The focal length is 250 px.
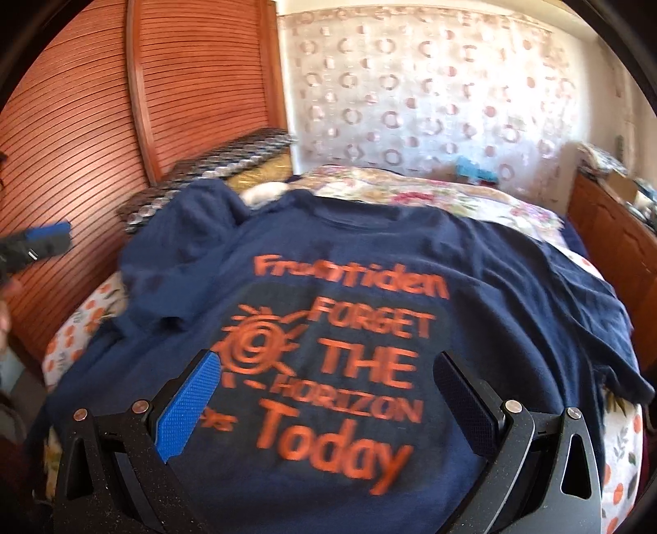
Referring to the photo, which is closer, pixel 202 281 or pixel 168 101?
pixel 202 281

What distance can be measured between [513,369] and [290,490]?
228 millimetres

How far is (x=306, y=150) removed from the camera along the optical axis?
2244 mm

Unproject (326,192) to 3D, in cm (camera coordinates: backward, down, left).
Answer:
(-116.8, -42.3, 0.7)

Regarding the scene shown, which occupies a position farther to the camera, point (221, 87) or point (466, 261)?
point (221, 87)

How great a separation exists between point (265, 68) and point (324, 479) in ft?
4.92

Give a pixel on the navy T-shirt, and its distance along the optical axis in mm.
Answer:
[370,287], 300 mm

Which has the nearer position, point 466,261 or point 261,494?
point 261,494

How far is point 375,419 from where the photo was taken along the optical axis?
185 millimetres

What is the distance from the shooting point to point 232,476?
150mm

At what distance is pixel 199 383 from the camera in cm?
9.1

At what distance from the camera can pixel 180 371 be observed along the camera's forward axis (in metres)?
0.23

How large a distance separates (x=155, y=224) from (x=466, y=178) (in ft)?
6.18

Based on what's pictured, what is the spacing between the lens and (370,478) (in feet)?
0.48

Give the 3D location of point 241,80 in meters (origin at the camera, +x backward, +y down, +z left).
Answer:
(-0.865, -0.934, 0.402)

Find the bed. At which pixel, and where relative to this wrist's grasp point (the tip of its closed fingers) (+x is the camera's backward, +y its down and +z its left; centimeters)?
(452, 192), offset (-98.6, -47.6, -62.0)

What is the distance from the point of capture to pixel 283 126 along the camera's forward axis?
123.5 centimetres

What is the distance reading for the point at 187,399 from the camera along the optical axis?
0.08m

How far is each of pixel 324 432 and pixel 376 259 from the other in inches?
8.91
